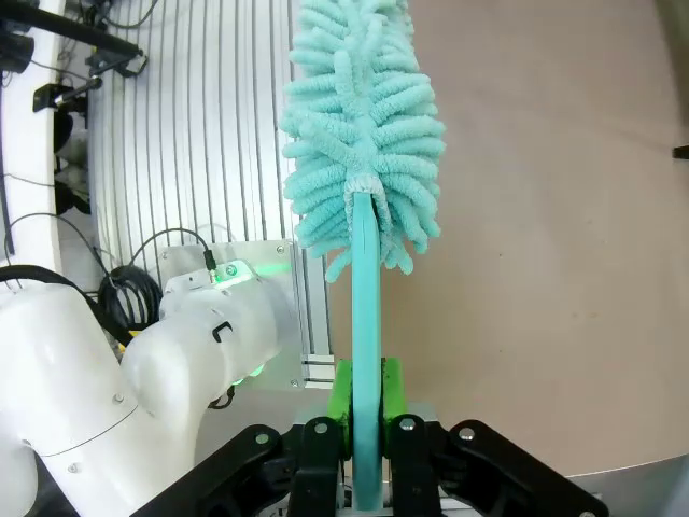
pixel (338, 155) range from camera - 129 mm
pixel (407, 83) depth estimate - 133 mm
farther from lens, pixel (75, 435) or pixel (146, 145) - pixel (146, 145)
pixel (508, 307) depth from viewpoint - 376 mm
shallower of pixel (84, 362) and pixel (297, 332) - pixel (84, 362)
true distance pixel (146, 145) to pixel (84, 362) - 455 mm
